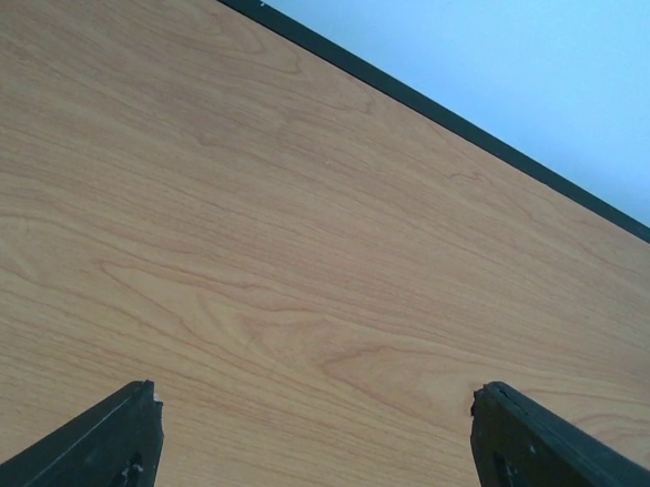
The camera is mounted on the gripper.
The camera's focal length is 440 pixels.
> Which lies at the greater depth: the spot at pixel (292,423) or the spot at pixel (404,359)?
spot at pixel (404,359)
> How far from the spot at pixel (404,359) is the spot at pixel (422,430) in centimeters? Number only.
4.5
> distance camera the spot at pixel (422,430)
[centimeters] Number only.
27.2
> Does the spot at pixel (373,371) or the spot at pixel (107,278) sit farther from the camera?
spot at pixel (373,371)
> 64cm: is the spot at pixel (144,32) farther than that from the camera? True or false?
False
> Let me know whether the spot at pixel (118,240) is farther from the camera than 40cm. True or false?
False
